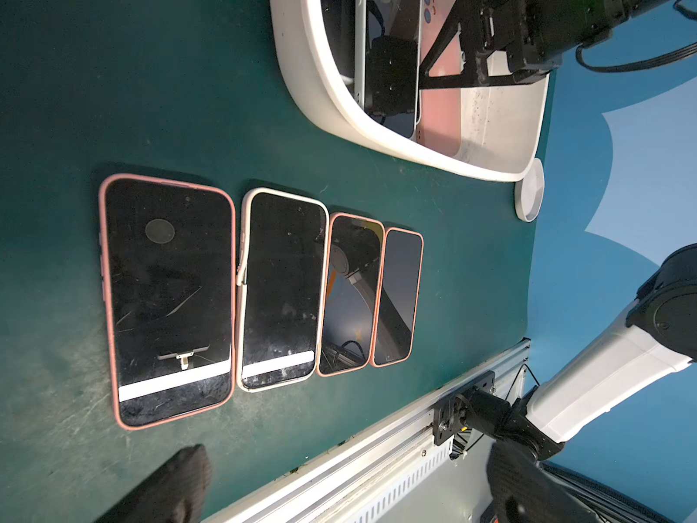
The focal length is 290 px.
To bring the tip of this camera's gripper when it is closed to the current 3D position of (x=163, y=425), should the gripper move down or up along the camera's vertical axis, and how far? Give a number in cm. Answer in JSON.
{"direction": "down", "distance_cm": 5.2}

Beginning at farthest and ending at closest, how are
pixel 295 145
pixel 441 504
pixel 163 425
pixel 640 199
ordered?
pixel 640 199
pixel 441 504
pixel 295 145
pixel 163 425

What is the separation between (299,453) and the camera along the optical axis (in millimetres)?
284

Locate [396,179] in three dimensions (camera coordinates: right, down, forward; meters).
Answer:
(0.053, -0.083, 0.330)

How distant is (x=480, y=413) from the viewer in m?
0.457

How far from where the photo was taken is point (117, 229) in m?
0.172

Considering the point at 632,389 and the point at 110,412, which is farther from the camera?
the point at 632,389

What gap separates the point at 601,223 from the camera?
22.96 inches

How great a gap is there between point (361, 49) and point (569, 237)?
0.600 metres

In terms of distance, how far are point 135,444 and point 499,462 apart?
0.223 metres

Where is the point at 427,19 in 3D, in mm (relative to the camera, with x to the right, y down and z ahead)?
(79, -226, 307)

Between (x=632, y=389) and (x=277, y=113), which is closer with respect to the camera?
(x=277, y=113)

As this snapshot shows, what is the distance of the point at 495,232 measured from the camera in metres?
0.510

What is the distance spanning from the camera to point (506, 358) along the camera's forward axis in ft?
1.987

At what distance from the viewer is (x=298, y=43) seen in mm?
177

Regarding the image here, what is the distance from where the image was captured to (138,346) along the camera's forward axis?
0.183 m

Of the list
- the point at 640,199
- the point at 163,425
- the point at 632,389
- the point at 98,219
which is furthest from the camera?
the point at 640,199

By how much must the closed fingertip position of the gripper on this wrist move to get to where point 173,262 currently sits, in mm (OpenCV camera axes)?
(-114, -55, 99)

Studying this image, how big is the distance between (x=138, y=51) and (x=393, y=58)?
19.2 centimetres

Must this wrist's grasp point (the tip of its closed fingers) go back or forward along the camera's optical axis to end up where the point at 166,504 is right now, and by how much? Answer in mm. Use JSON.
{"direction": "back", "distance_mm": 19}

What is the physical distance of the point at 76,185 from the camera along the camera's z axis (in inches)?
6.38

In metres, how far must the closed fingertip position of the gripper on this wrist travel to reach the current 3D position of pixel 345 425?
0.258

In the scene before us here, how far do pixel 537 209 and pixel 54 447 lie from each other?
0.719 metres

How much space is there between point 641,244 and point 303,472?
2.261 feet

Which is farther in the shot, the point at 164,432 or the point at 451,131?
the point at 451,131

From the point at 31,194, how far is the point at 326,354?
0.743 ft

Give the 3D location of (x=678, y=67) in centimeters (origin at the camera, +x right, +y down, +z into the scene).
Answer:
(55.2, -30.3, 50.5)
